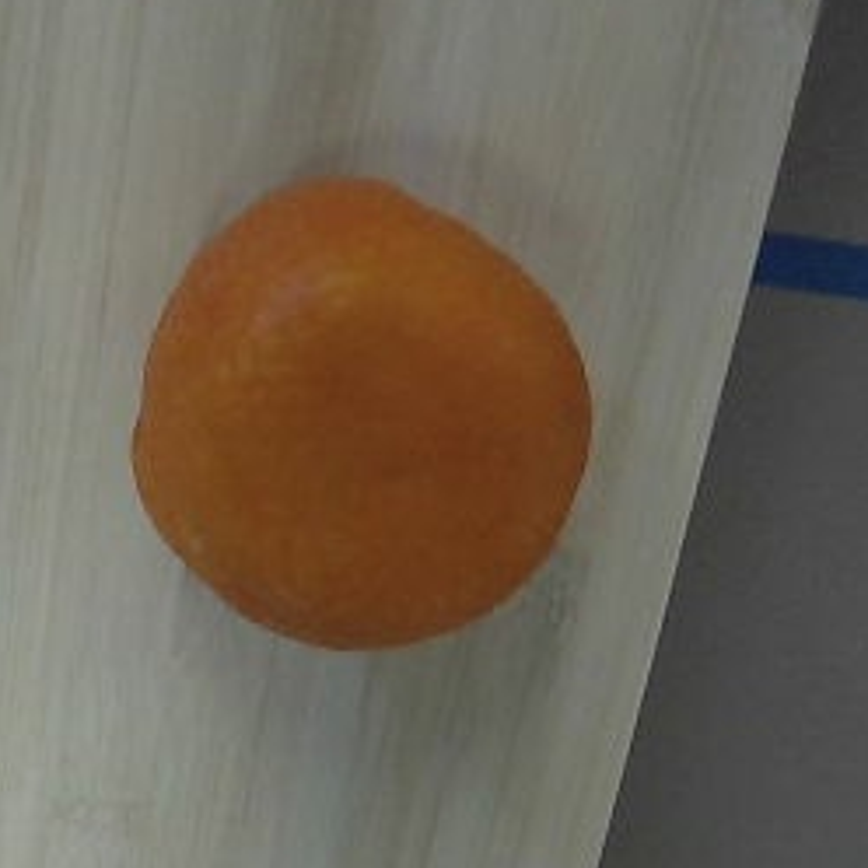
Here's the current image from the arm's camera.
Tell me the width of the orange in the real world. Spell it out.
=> Seven centimetres.
